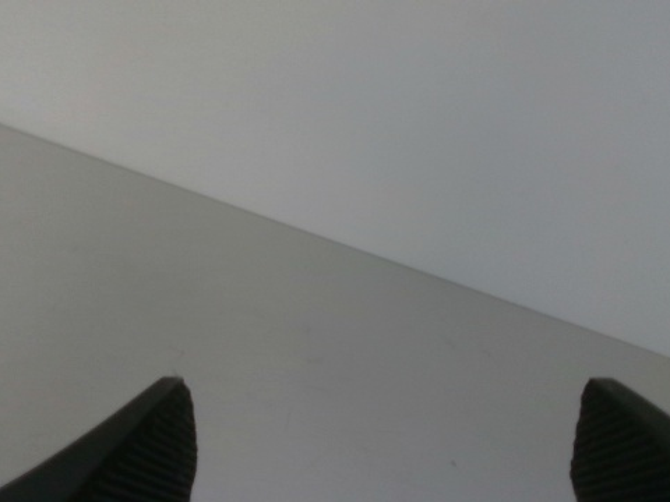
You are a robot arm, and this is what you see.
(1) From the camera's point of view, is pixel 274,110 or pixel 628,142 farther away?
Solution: pixel 274,110
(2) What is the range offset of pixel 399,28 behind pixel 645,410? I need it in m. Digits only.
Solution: 0.437
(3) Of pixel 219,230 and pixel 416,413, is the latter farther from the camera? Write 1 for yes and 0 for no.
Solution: 0
